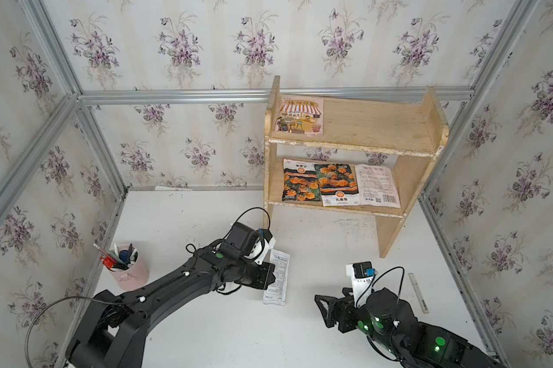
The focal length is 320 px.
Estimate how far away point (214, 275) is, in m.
0.594
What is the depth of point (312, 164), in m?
0.992
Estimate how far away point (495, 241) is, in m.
0.933
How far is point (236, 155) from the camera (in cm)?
115.7
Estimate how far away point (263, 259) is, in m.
0.775
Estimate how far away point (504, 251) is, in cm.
90.6
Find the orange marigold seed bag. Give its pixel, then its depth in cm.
(338, 186), 94.0 cm
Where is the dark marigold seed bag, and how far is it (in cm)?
(301, 182), 94.2 cm
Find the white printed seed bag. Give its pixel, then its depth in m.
(376, 185), 0.932 m
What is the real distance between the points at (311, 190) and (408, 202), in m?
0.259
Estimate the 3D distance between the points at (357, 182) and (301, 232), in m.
0.271
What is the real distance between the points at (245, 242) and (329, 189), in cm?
35.7
